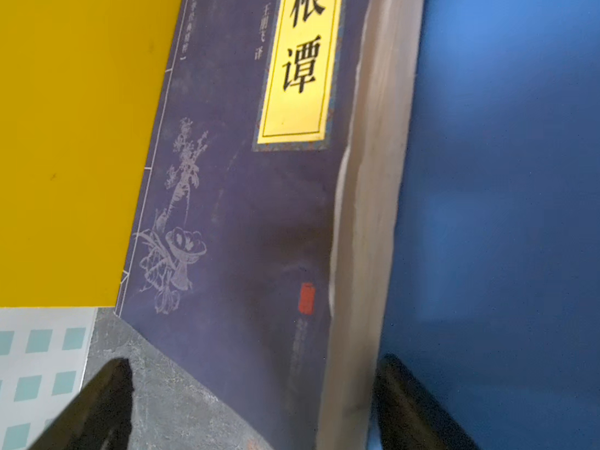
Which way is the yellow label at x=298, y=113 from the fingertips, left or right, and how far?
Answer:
Right: 1.3 centimeters.
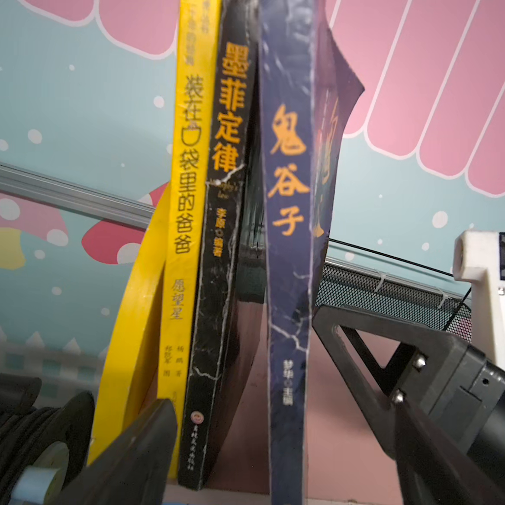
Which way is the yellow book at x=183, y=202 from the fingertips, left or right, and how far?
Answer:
Left: 3.7 centimeters.
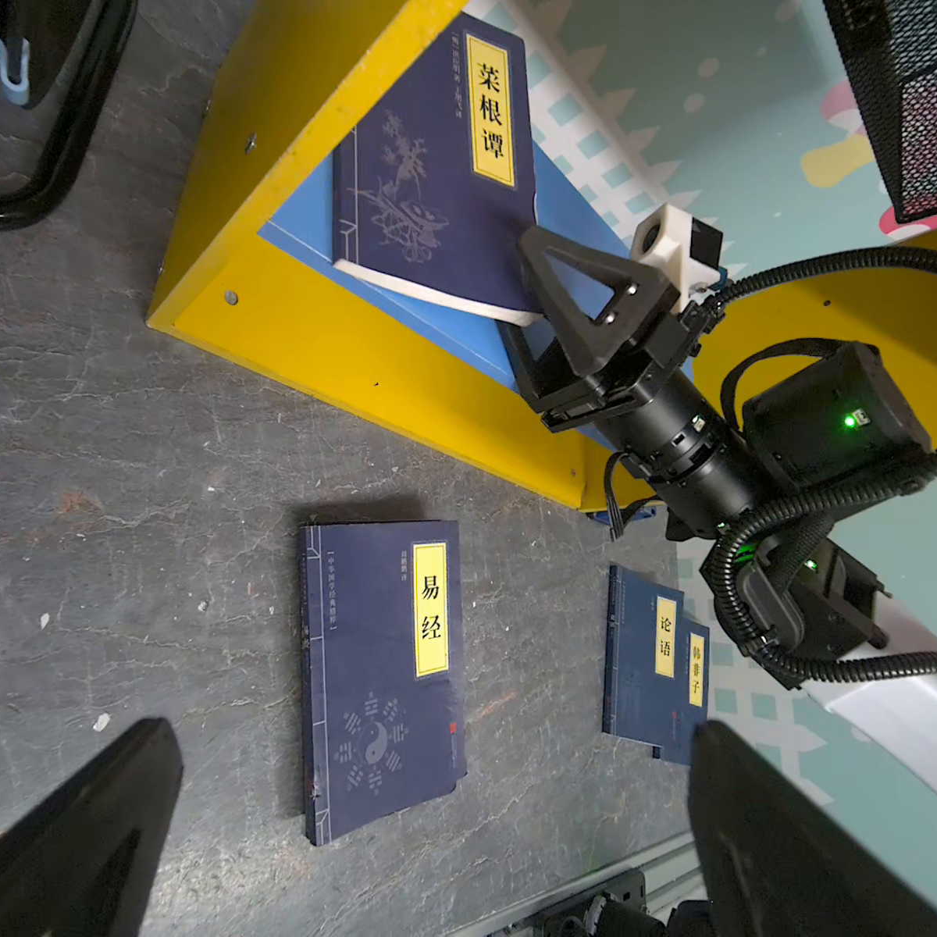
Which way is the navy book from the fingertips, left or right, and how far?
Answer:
Right: 0.3 centimeters.
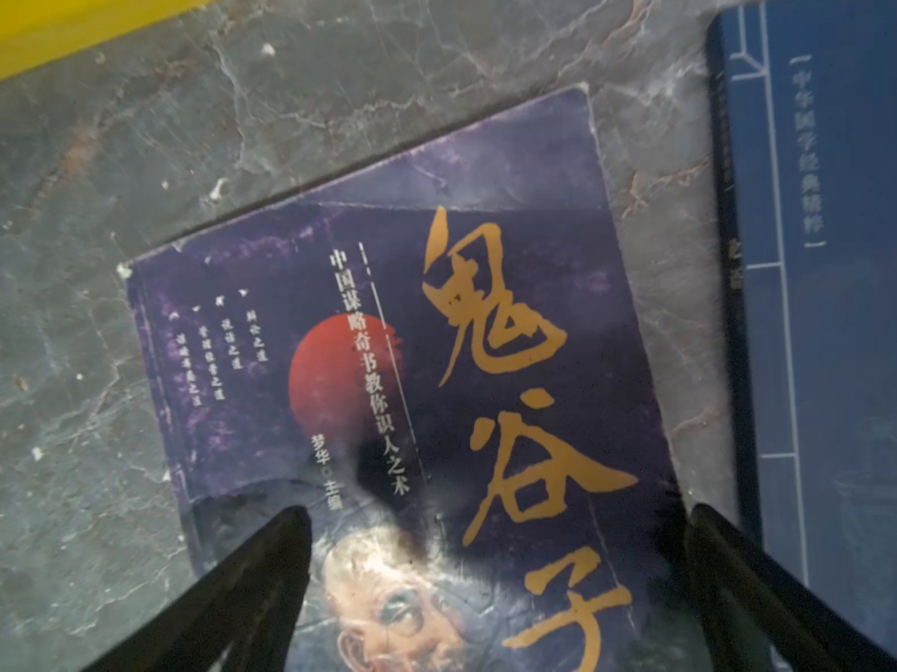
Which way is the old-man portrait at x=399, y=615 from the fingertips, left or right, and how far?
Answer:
Left: 3.1 centimeters.
